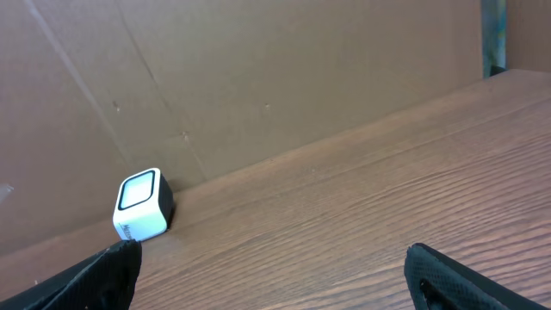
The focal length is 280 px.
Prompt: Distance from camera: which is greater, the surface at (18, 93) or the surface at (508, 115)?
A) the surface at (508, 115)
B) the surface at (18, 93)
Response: B

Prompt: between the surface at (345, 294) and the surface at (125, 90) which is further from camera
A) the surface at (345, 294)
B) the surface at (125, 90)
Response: B

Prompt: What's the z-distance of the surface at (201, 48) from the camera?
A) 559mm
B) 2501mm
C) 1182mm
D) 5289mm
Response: A

